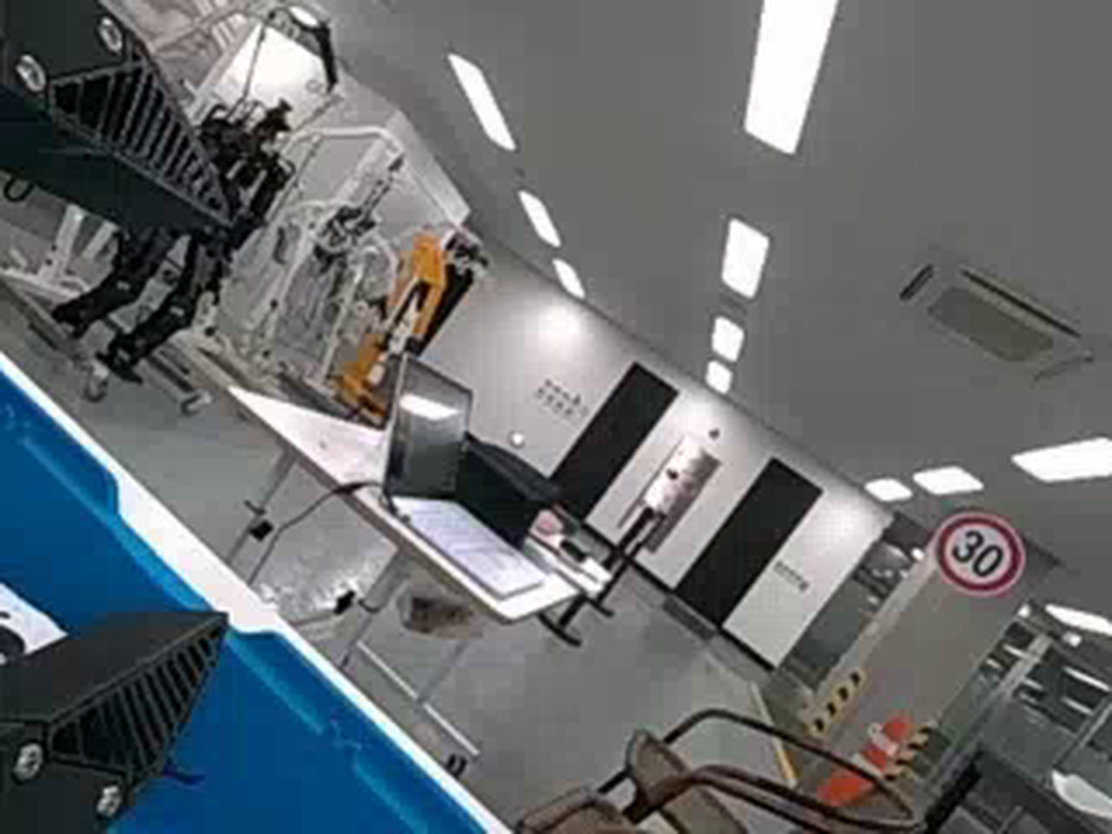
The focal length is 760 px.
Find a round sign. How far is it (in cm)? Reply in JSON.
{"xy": [981, 557], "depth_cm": 419.5}
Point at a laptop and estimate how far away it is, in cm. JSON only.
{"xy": [463, 543], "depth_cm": 123.7}
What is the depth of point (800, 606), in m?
8.309
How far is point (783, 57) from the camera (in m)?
2.927
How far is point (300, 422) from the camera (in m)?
1.325
